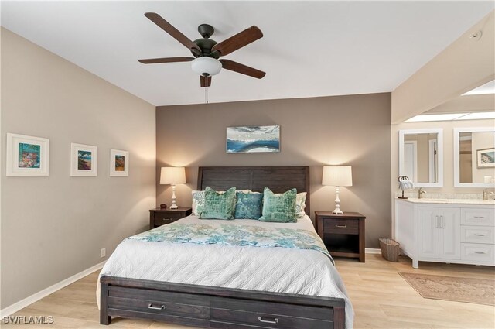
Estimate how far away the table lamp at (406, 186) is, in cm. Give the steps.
Opposite edges: (405, 175), (406, 198)
Actual size ≈ 36.6 cm
Size in pixels = √((406 − 405)² + (198 − 175)²) = 23 px
Focal length ≈ 230 px
Depth = focal length × actual size ÷ size in pixels = 230 × 36.6 ÷ 23 = 366.0 cm
